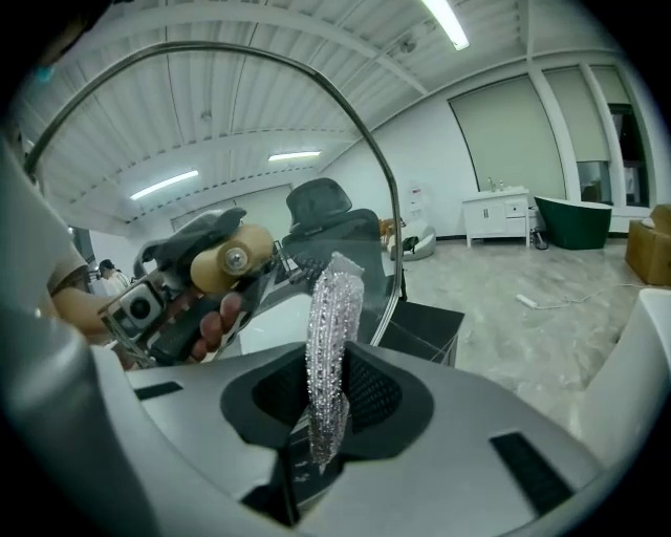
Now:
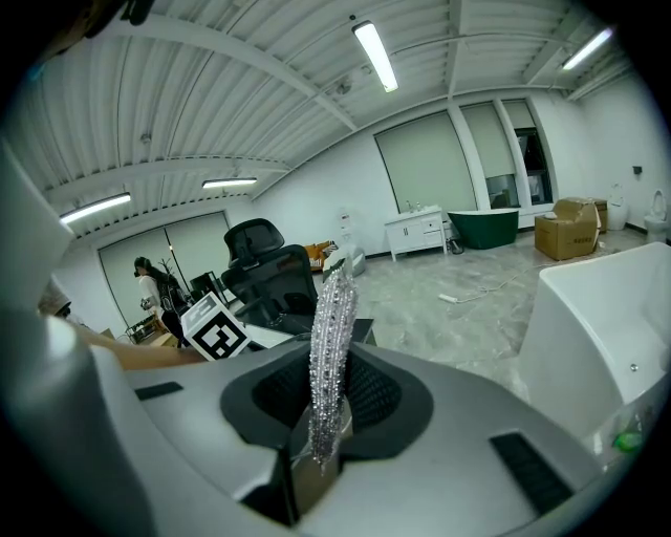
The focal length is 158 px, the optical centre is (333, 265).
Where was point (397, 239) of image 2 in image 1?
[475, 221]
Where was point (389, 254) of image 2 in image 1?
[464, 238]
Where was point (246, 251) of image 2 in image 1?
[309, 214]
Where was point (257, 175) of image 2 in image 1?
[322, 147]
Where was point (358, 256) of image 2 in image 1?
[427, 236]
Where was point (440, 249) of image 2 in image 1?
[523, 240]
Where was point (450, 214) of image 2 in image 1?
[537, 199]
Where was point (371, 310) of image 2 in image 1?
[437, 300]
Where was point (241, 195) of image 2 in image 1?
[307, 168]
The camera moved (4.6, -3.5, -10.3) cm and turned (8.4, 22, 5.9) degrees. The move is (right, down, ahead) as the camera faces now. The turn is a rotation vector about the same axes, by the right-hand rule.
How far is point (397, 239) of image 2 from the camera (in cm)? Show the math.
Same point in image 1: (475, 221)
Lens distortion: too large to triangulate
Depth ≈ 273.8 cm
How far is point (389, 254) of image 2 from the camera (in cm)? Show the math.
Same point in image 1: (464, 238)
Lens distortion: too large to triangulate
Depth ≈ 338.7 cm
